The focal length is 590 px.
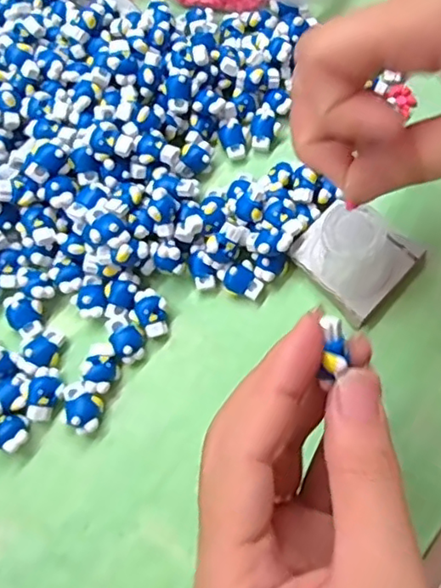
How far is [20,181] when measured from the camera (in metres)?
0.290

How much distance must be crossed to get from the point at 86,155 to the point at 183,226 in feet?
0.194

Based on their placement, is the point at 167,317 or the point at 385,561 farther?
the point at 167,317

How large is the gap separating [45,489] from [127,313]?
0.080 m

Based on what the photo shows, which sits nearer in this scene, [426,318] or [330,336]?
[330,336]

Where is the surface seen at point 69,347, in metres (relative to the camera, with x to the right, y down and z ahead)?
(-0.068, 0.023, 0.290)

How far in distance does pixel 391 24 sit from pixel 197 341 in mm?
171

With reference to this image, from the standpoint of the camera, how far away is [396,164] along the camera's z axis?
185mm

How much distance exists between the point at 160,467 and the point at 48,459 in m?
0.049

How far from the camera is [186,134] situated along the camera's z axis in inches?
12.05

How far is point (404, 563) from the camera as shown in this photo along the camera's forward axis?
15.5cm

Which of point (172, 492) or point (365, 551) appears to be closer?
point (365, 551)

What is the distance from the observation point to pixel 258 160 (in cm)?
30.6

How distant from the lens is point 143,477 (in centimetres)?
26.8

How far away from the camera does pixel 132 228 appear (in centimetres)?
28.0

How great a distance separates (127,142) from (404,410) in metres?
0.179

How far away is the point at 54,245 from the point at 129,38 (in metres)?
0.113

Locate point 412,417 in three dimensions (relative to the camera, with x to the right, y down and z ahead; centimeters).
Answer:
(8.5, 5.4, 25.7)

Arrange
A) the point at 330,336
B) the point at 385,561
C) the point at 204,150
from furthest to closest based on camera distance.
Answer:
the point at 204,150
the point at 330,336
the point at 385,561

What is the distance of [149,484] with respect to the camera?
266mm

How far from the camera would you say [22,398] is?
0.903 ft

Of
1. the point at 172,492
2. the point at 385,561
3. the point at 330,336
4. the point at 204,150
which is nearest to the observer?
the point at 385,561

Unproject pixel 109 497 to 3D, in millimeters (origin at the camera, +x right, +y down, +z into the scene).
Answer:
(-44, 84, 268)
